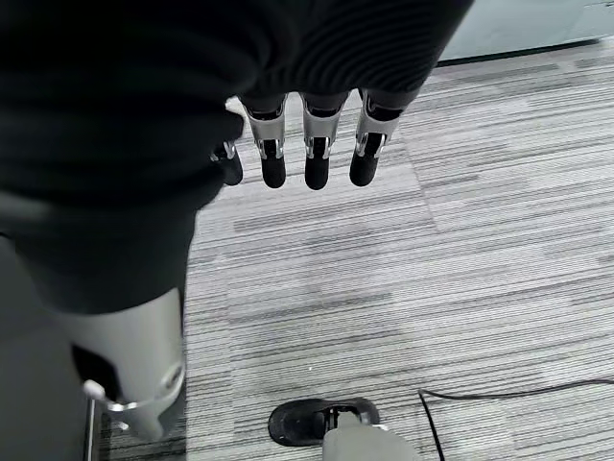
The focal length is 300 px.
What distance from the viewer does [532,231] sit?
0.614 meters

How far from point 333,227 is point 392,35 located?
0.580 m

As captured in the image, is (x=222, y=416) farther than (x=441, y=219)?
No

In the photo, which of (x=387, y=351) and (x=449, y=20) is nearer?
(x=449, y=20)

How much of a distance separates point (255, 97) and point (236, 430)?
0.568 m

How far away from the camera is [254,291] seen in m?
0.606

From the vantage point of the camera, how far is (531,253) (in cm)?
59.7

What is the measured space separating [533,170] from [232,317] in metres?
0.723

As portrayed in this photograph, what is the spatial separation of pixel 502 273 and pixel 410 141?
35.3cm

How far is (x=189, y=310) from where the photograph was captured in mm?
601

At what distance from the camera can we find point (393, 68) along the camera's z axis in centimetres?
8.4

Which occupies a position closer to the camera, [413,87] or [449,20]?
[449,20]

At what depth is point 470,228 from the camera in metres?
0.626

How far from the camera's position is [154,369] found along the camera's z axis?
0.071m

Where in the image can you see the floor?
(461, 268)

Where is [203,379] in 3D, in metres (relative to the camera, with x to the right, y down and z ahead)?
(-0.161, 0.246, 0.554)

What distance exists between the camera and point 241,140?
757 millimetres

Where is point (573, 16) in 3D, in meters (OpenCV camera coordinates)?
(0.658, -0.534, 0.685)
